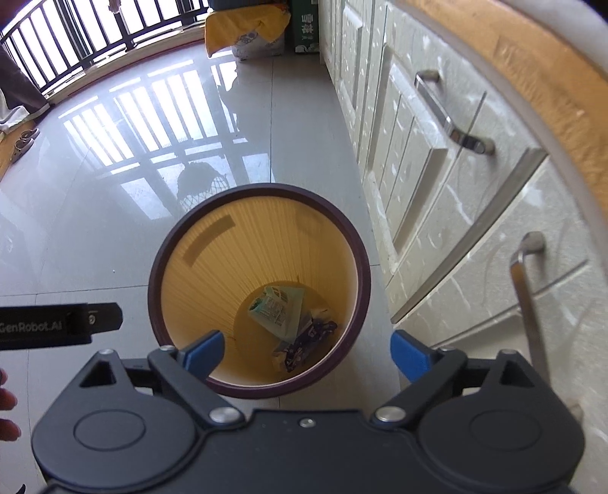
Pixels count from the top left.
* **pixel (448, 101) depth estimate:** 18.0 cm
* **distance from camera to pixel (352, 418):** 5.6 cm
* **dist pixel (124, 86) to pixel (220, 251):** 147.3 cm
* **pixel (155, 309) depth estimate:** 27.8 cm
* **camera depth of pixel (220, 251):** 40.1 cm
